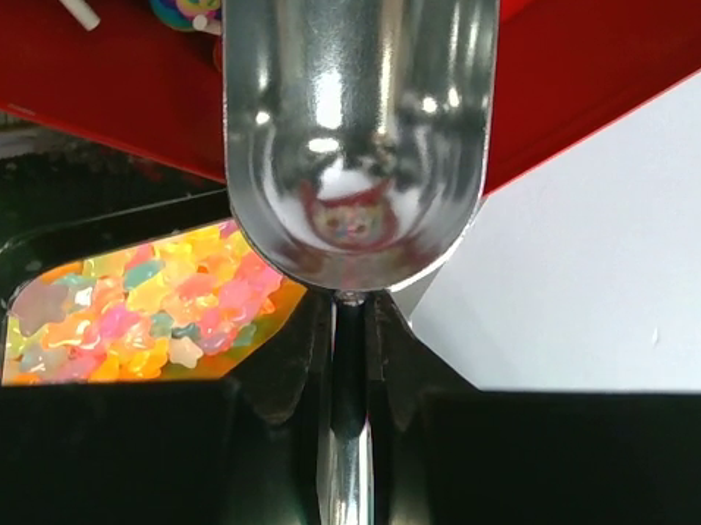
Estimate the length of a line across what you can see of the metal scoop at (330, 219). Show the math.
Actual span ≈ 5.2 cm
Endpoints: (238, 219), (470, 219)
Span in the image = 470 - 238 = 232 px
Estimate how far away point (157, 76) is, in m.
0.139
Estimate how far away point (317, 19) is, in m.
0.111
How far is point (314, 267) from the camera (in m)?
0.128
